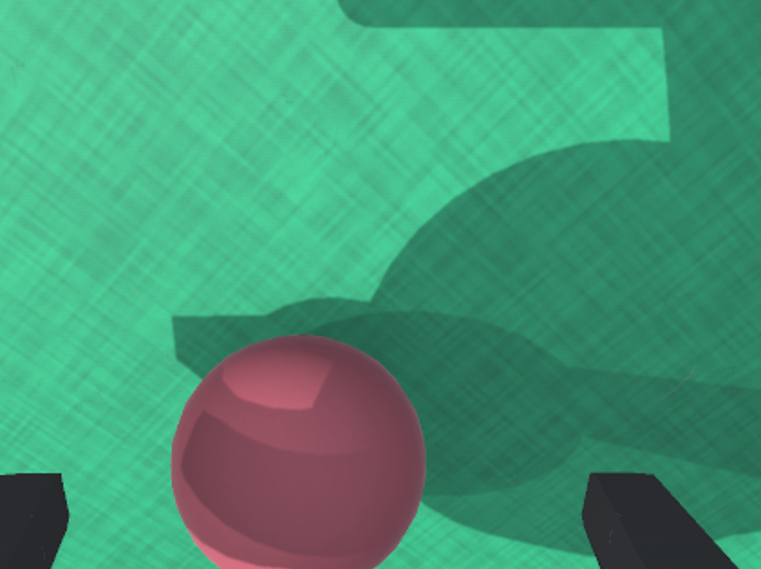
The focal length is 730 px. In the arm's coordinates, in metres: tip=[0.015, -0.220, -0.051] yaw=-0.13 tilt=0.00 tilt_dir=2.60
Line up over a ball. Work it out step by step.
Ball: at (299, 465)
Where the gripper would land: (327, 448)
Offset right in the image ≈ -0.003 m
Offset up in the image ≈ -0.001 m
Image right, in the arm's axes = (cos(yaw), sin(yaw)) = (cos(-0.13), sin(-0.13)) = (0.992, -0.130)
Image up, in the arm's axes = (-sin(yaw), cos(yaw)) = (0.130, 0.992)
Move = offset right × image right + offset up × image up = -0.003 × (0.992, -0.130) + (-0.001) × (0.130, 0.992) = (-0.003, -0.001) m
New position = tip + move = (0.015, -0.220) + (-0.003, -0.001) = (0.012, -0.221) m
Length of the move = √((-0.003)² + (-0.001)²) = 0.003 m
Lined up to begin with (within 0.02 m)? 0.003 < 0.02, so yes
